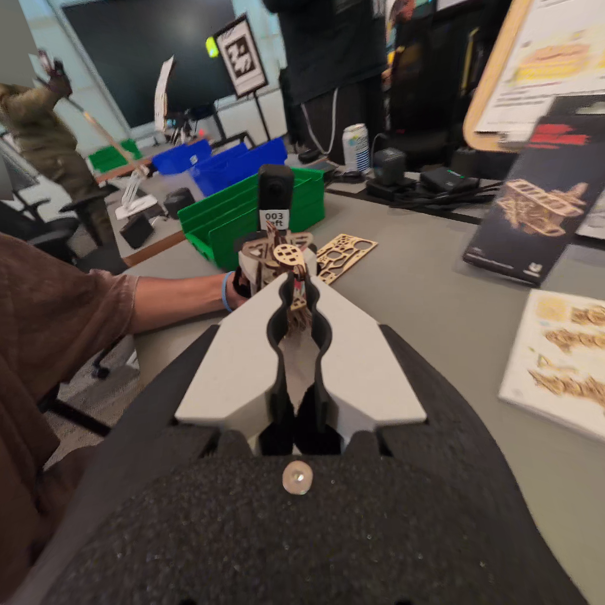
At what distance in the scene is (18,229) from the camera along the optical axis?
1.129 metres

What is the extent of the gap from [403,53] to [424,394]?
2.116 metres

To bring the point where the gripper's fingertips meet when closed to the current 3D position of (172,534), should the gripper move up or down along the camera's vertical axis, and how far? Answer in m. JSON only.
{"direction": "down", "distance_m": 0.054}

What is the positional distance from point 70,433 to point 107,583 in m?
1.604

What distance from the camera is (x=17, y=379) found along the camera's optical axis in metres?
0.279

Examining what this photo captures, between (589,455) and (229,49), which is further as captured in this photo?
(229,49)

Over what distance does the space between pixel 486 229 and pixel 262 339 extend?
1.239 feet

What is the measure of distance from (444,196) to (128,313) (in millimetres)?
602

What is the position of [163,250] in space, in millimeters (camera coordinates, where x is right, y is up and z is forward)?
(-402, 151, 734)

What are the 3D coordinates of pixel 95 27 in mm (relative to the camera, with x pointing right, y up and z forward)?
(-2011, 2669, 2464)

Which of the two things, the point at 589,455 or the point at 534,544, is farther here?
the point at 589,455

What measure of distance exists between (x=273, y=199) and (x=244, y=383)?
0.296 meters

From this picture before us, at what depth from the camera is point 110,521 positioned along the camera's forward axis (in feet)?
0.145

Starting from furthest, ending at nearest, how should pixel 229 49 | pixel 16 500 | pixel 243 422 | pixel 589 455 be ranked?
pixel 229 49
pixel 16 500
pixel 589 455
pixel 243 422

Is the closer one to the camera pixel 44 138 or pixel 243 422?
pixel 243 422

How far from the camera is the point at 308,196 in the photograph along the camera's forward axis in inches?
21.33

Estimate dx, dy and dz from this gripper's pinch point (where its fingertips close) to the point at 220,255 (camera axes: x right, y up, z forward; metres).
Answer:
(-0.154, 0.074, 0.329)

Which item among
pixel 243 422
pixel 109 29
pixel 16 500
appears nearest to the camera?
pixel 243 422

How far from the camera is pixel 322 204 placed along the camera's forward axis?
0.583m

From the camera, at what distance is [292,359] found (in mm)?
332

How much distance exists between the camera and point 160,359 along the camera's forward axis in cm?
39.3

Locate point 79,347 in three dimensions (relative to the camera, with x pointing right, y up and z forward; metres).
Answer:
(-0.313, -0.064, 0.357)

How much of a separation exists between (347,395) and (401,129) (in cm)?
206.4

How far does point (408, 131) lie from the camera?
162.4 cm

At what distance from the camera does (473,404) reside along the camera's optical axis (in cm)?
24.1

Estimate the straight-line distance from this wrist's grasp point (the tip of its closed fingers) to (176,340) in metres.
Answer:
0.343

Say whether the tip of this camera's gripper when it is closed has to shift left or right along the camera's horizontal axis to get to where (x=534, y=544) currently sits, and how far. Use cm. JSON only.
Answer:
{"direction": "right", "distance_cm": 4.1}
